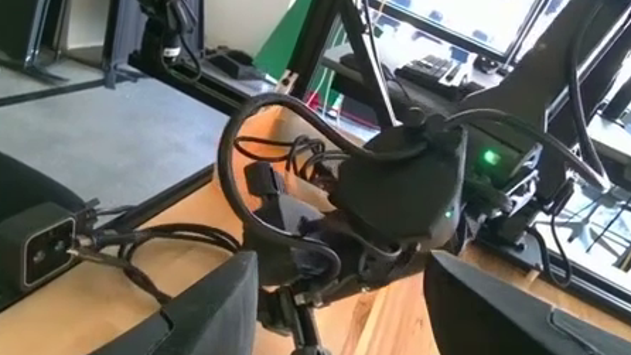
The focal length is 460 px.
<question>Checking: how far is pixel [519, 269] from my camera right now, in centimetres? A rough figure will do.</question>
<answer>64 centimetres</answer>
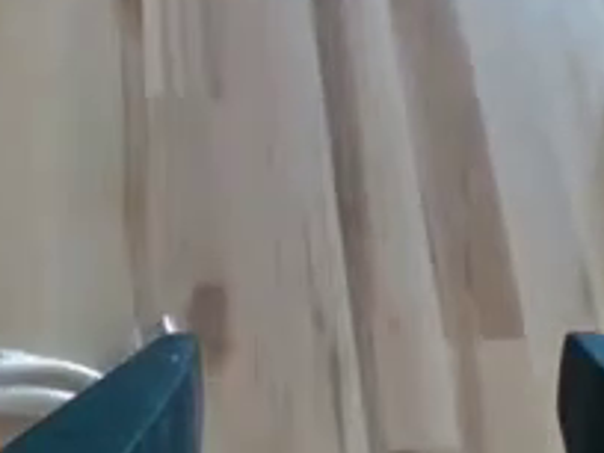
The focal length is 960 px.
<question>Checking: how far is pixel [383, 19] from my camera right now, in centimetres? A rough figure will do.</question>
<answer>51 centimetres</answer>
